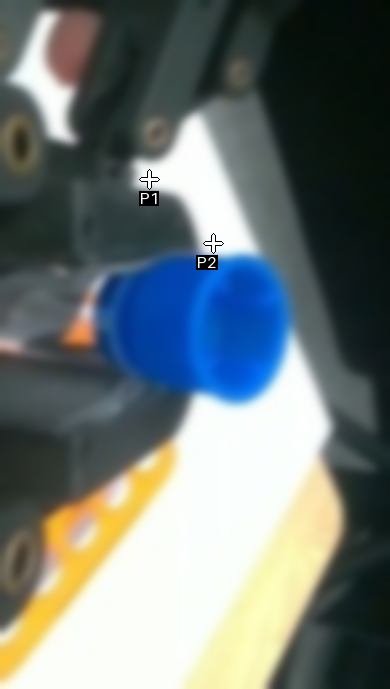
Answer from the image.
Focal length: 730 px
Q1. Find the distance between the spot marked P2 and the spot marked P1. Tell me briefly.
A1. My estimate is 6.4 centimetres.

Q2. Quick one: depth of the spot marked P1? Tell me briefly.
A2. I'd estimate 40.1 centimetres.

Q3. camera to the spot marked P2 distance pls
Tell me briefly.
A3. The spot marked P2 sits about 44.4 centimetres away.

